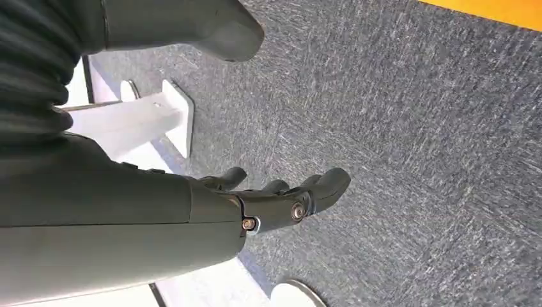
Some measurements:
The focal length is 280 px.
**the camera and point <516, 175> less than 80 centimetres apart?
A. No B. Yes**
B.

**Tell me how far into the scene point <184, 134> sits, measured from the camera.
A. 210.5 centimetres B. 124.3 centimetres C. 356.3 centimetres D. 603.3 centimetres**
B.

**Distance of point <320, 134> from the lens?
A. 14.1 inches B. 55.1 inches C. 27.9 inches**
C.

